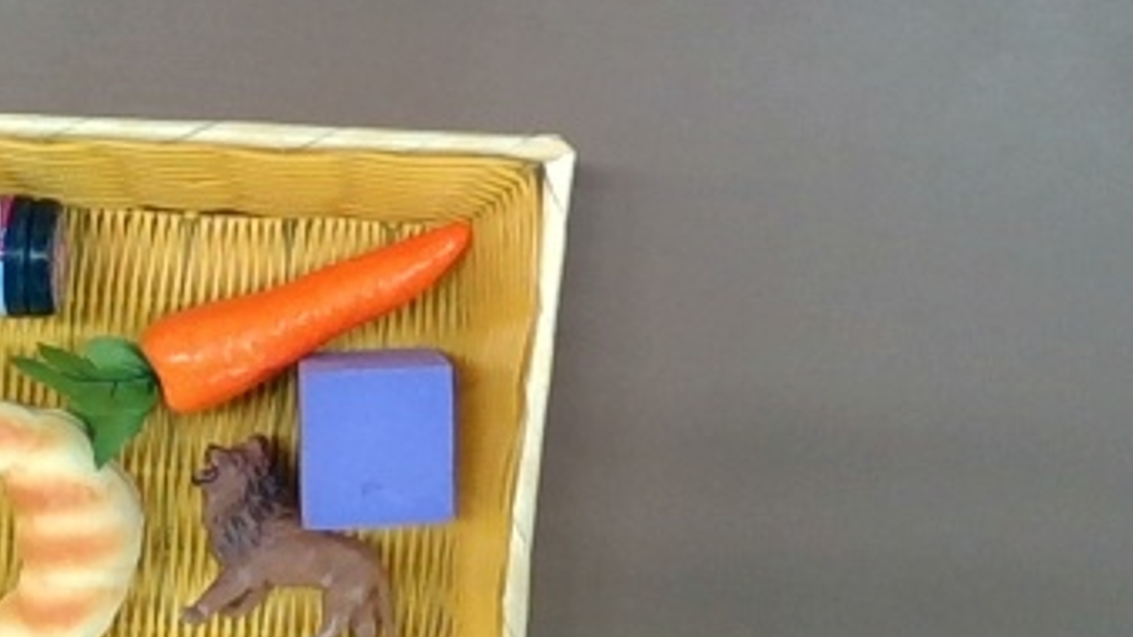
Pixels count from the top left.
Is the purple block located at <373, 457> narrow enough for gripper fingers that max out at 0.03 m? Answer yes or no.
no

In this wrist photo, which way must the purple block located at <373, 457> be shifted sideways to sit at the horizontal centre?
right

